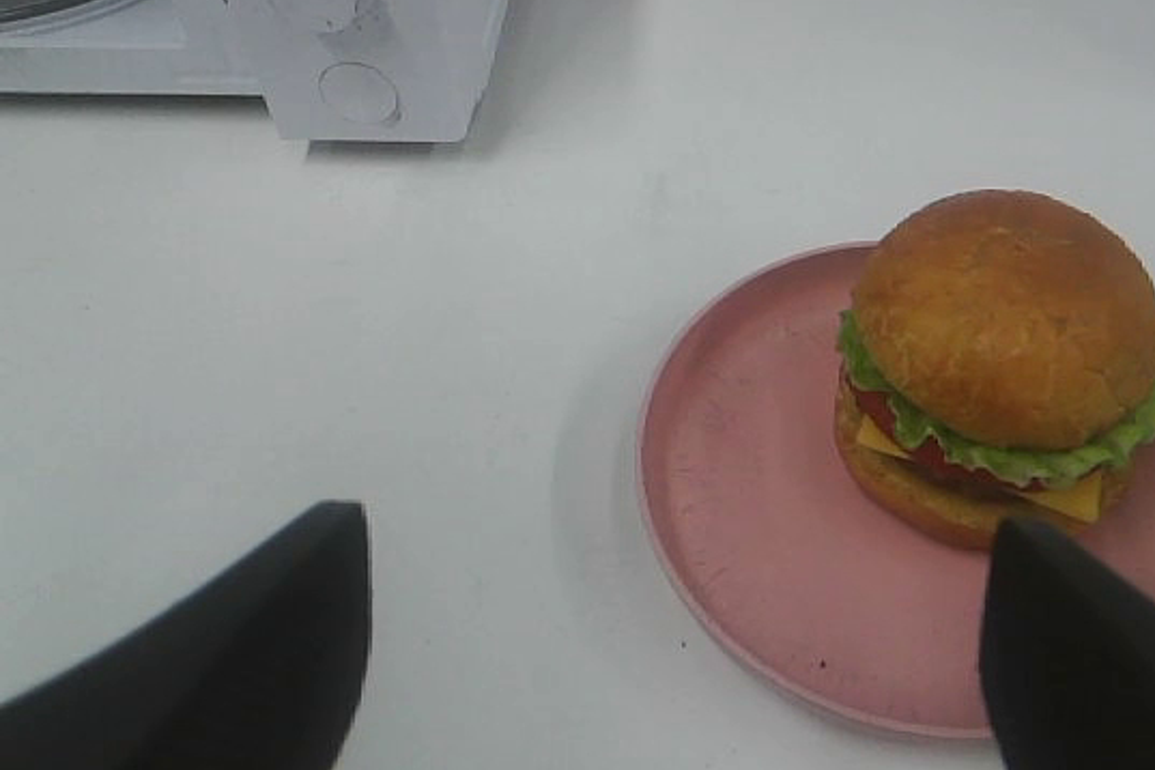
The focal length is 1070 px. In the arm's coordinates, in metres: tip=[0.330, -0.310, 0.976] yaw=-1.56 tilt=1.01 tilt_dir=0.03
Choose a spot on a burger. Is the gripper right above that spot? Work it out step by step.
Burger: at (1003, 366)
Where the gripper would land: below the image
Offset right in the image ≈ 0.097 m
Offset up in the image ≈ 0.134 m
Image right, in the arm's axes = (cos(yaw), sin(yaw)) = (cos(-1.56), sin(-1.56)) = (0.011, -1.000)
Image up, in the arm's axes = (-sin(yaw), cos(yaw)) = (1.000, 0.011)
Move = offset right · image right + offset up · image up = 0.097 · (0.011, -1.000) + 0.134 · (1.000, 0.011) = (0.135, -0.096) m
Goal = tip + move = (0.330, -0.310) + (0.135, -0.096) = (0.465, -0.406) m
Distance to move = √(0.135² + (-0.096)²) = 0.166 m
Lined up (within 0.02 m)? 0.166 ≥ 0.02, so no
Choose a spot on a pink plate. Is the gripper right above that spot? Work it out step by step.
Pink plate: at (743, 497)
Where the gripper would land: below the image
Offset right in the image ≈ 0.021 m
Offset up in the image ≈ 0.132 m
Image right, in the arm's axes = (cos(yaw), sin(yaw)) = (cos(-1.56), sin(-1.56)) = (0.011, -1.000)
Image up, in the arm's axes = (-sin(yaw), cos(yaw)) = (1.000, 0.011)
Move = offset right · image right + offset up · image up = 0.021 · (0.011, -1.000) + 0.132 · (1.000, 0.011) = (0.132, -0.020) m
Goal = tip + move = (0.330, -0.310) + (0.132, -0.020) = (0.462, -0.330) m
Distance to move = √(0.132² + (-0.020)²) = 0.134 m
Lined up (within 0.02 m)? 0.134 ≥ 0.02, so no
